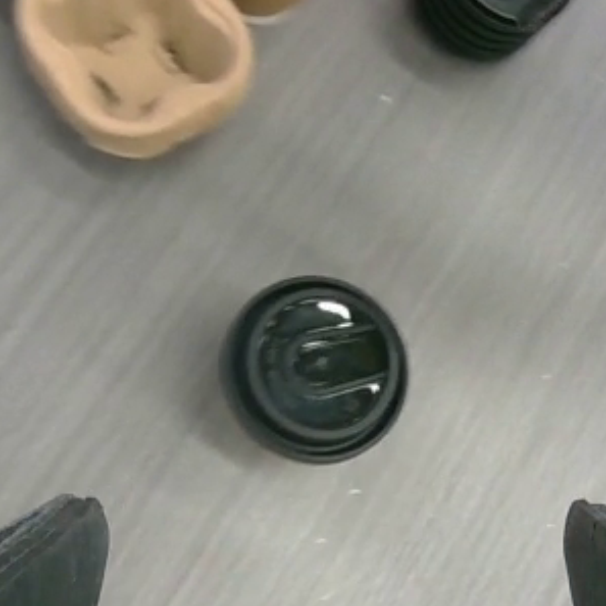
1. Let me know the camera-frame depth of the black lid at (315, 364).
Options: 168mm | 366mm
366mm
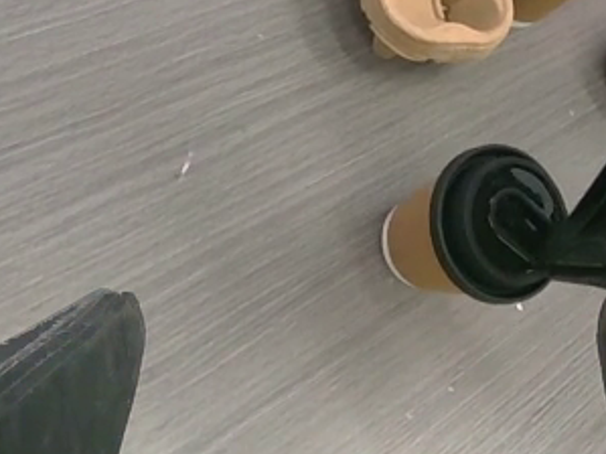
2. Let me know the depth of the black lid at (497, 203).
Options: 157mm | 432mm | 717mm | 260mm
432mm
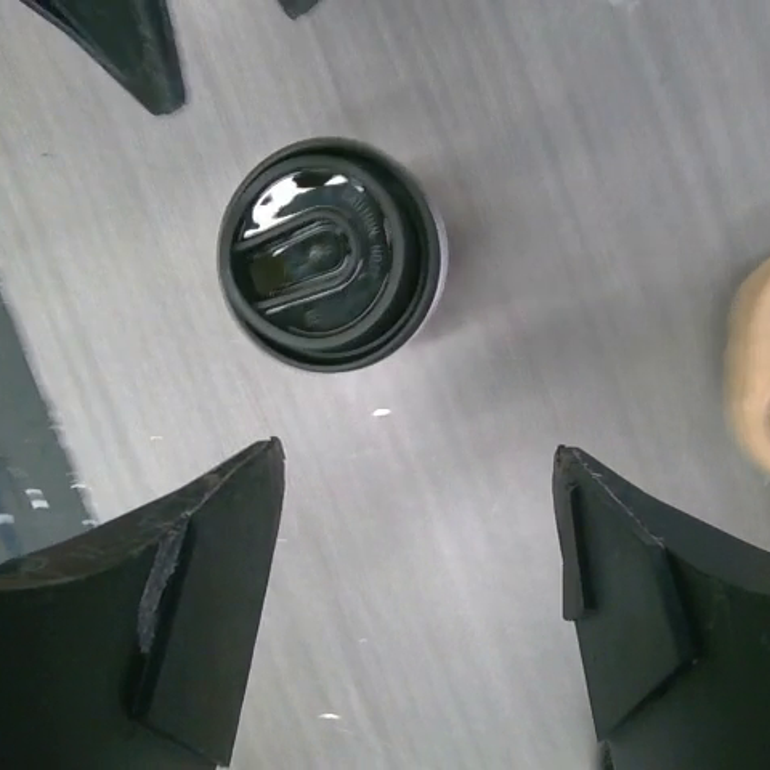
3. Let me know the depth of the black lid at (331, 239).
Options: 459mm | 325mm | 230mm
230mm
